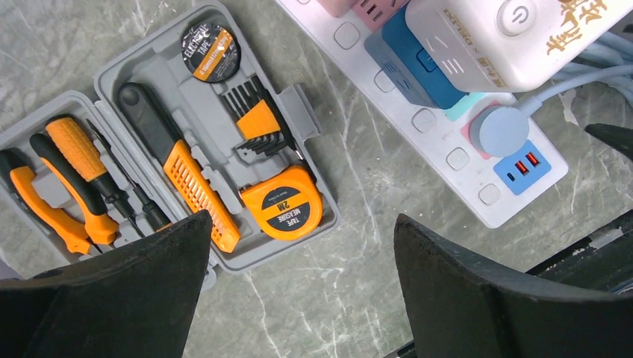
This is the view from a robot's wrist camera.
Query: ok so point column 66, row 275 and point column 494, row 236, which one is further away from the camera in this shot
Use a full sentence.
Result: Between point column 494, row 236 and point column 66, row 275, the one that lies farther from the camera is point column 494, row 236.
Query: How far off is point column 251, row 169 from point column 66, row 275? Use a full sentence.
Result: The real-world distance between point column 66, row 275 and point column 251, row 169 is approximately 19.8 cm.
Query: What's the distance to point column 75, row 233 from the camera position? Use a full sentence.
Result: Along the camera's viewing axis, point column 75, row 233 is 28.5 cm out.
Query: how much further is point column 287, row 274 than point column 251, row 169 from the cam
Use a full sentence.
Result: The extra depth of point column 287, row 274 over point column 251, row 169 is 5.1 cm.
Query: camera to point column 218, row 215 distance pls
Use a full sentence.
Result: The distance from the camera to point column 218, row 215 is 27.6 cm.
